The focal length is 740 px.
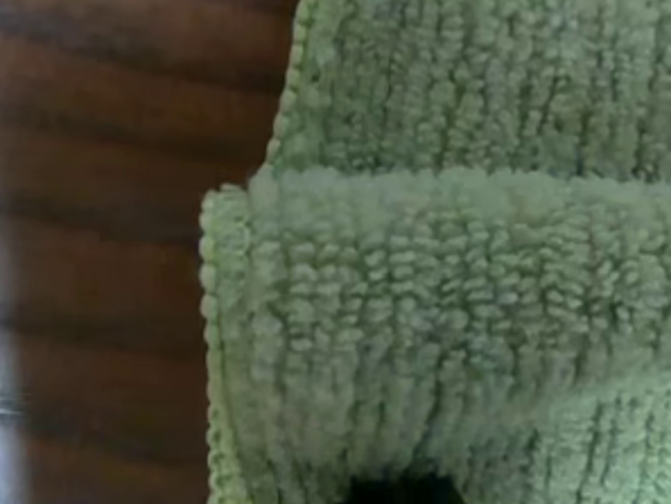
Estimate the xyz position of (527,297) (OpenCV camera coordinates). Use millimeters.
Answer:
(21, 5, 79)

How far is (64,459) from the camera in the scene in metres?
0.092

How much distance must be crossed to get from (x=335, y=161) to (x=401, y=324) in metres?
0.020

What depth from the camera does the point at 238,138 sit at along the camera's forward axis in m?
0.085

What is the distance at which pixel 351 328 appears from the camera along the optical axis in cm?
7.8

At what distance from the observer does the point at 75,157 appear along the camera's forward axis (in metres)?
0.083

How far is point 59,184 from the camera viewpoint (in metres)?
0.084

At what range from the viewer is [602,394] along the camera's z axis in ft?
0.278

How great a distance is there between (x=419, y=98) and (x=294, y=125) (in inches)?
0.57

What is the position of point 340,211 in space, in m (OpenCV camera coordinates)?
(0.001, -0.004, 0.079)

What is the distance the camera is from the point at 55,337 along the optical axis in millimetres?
88

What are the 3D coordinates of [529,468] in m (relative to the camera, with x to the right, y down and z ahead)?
(0.024, 0.027, 0.089)

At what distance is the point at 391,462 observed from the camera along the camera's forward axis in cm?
8.4

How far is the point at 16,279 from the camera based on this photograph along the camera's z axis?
86mm

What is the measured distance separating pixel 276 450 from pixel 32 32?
0.052m

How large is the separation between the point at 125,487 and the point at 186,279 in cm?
2.8

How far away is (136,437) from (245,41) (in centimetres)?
4.9

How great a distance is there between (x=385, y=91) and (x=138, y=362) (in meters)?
0.043
